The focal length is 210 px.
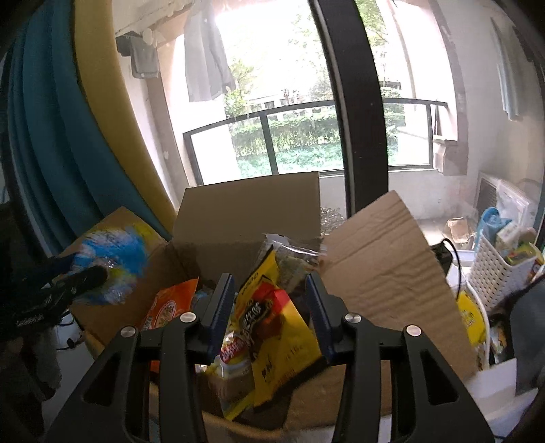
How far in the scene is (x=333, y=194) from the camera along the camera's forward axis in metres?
1.70

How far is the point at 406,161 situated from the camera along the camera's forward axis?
156.2cm

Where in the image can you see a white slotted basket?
(501, 269)

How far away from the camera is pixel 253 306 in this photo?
18.9 cm

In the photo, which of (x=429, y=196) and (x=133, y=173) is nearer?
(x=133, y=173)

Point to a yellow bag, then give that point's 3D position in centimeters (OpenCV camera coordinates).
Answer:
(279,327), at (0.8, 8.3, 15.3)

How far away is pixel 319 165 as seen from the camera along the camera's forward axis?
171.5cm

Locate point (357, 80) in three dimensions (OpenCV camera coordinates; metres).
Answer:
(0.134, -0.217, 0.244)

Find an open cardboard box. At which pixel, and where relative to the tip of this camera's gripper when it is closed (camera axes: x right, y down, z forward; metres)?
[249, 208], offset (-0.032, -0.060, 0.195)

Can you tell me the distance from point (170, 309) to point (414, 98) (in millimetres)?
2108

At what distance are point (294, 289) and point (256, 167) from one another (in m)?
1.73

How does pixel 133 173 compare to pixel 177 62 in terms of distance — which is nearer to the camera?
pixel 133 173

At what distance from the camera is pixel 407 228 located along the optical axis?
0.14 metres

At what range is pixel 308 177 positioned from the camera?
12.41 inches

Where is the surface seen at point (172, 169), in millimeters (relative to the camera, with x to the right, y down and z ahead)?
(-864, -485, 1709)

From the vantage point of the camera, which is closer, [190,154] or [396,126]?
[396,126]

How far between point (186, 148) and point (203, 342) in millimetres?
1974

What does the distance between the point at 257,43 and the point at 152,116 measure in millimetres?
1060

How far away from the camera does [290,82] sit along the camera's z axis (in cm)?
139.5

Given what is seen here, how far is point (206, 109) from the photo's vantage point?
5.175 ft
